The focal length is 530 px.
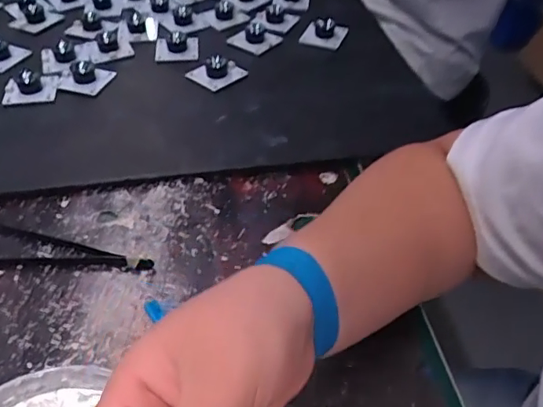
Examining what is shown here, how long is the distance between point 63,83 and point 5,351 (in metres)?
0.28

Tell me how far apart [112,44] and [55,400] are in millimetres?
376

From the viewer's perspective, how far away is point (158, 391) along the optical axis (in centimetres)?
18.1

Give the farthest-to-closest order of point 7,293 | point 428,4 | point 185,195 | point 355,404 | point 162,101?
point 428,4
point 162,101
point 185,195
point 7,293
point 355,404

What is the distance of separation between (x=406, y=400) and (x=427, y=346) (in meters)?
0.04

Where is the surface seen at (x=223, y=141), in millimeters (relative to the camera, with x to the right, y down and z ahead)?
(-39, -50, 434)

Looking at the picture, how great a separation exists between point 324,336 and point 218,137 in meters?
0.25

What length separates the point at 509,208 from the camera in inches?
11.21

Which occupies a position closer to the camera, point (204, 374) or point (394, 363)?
point (204, 374)

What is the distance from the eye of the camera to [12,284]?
34.0cm

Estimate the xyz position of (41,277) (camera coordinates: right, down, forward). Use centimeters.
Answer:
(-15.0, 4.8, 34.5)

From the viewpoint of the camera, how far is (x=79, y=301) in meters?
0.33

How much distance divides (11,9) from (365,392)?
1.879ft

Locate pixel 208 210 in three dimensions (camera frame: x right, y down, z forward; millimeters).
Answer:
(-46, 6, 393)

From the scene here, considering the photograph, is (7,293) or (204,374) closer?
(204,374)

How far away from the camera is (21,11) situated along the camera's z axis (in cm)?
59.8

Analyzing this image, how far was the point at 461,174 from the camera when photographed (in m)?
0.31

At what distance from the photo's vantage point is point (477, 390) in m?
0.49

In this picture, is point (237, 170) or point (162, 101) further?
point (162, 101)

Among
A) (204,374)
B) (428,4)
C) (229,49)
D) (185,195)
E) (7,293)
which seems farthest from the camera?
(428,4)

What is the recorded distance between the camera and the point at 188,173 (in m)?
0.41

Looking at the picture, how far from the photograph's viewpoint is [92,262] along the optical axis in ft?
1.15
